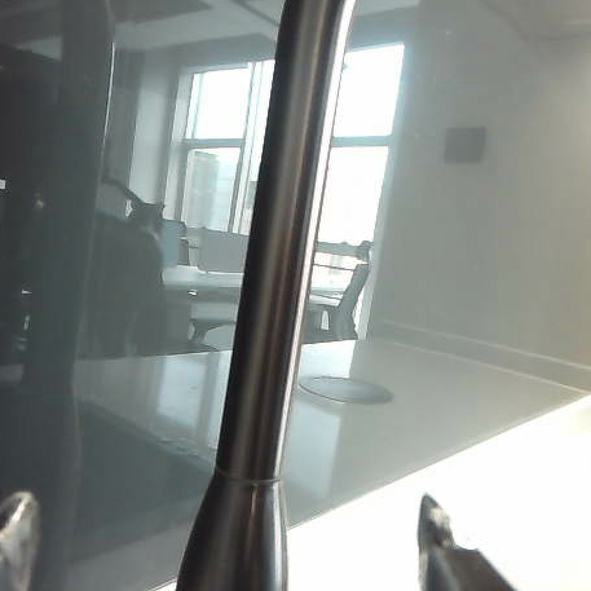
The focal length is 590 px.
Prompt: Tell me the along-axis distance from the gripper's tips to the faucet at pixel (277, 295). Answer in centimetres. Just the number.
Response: 10.7

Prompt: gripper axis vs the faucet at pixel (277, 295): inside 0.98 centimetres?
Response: No

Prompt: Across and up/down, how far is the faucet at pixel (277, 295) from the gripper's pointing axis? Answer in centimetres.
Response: right 0.7 and down 2.1

